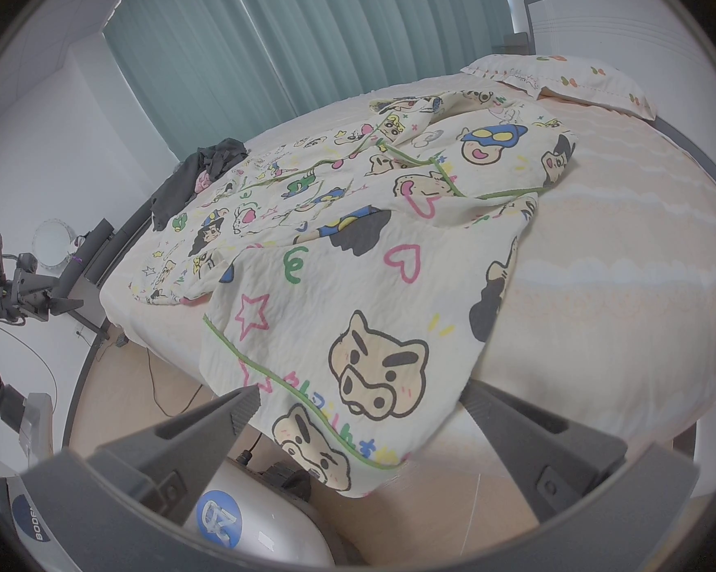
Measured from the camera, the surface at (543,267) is 3 inches away.
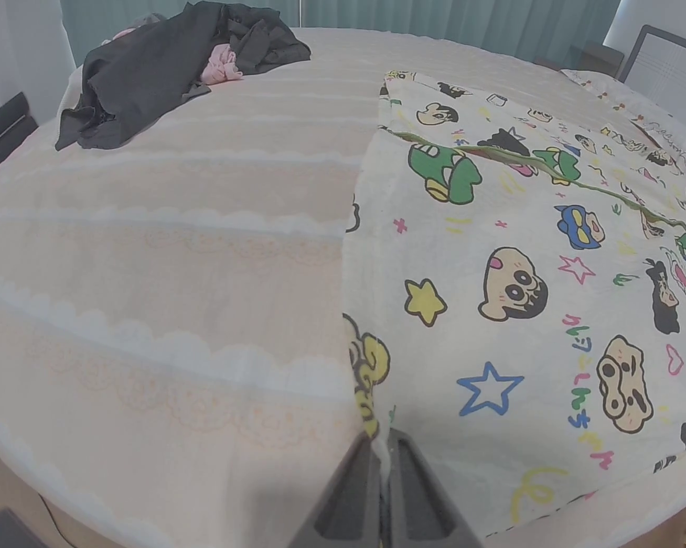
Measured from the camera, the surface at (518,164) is 7 inches away.
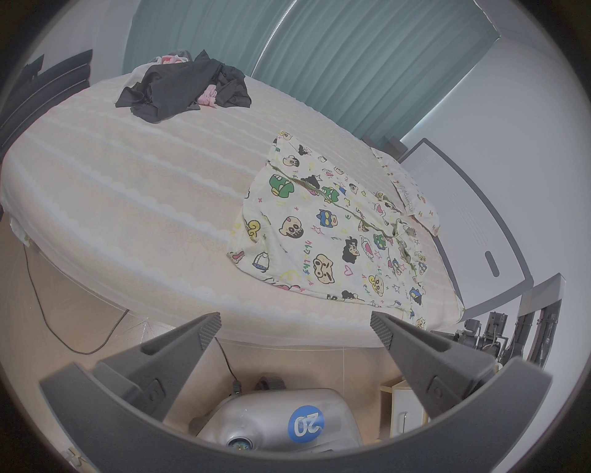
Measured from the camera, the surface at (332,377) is 21 inches away.
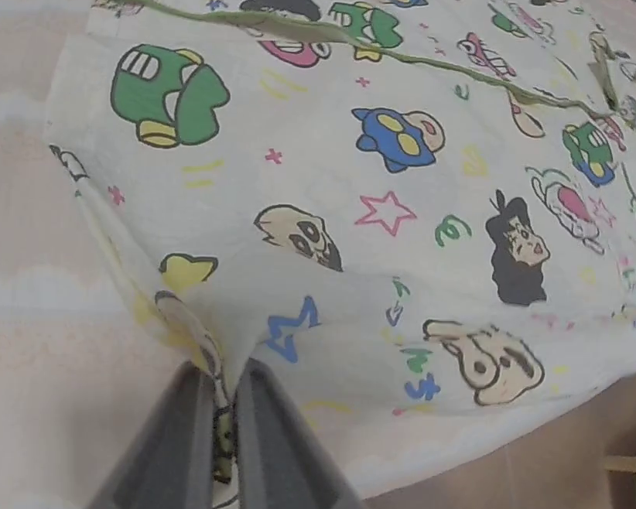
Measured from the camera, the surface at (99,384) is 5 inches away.
